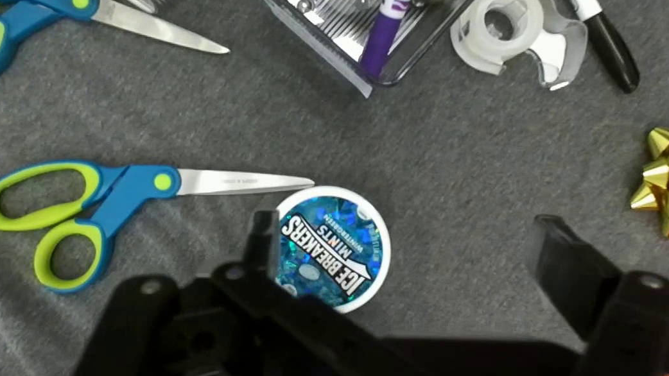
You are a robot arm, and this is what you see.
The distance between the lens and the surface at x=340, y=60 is 11 inches.
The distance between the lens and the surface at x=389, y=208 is 12 inches.
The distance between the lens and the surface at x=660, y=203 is 12 inches.
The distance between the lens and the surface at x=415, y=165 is 12 inches.
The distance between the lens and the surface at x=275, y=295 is 4 inches.
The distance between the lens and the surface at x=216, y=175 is 11 inches.
